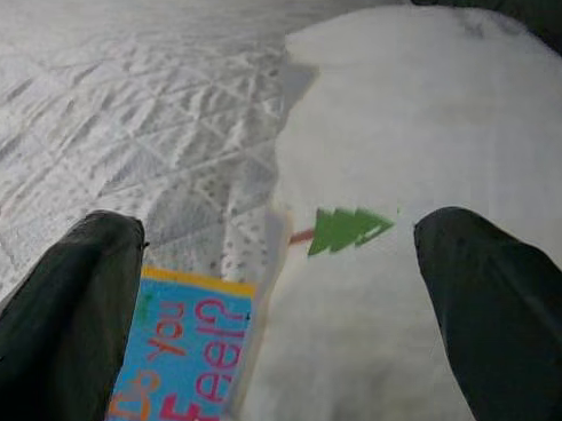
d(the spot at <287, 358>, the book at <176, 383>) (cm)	11.4
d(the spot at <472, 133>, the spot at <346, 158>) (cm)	7.7
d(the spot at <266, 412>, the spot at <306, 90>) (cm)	26.7
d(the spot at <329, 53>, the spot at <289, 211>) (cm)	21.9
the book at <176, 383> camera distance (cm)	31.2
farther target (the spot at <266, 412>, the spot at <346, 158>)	spot at <346, 158>
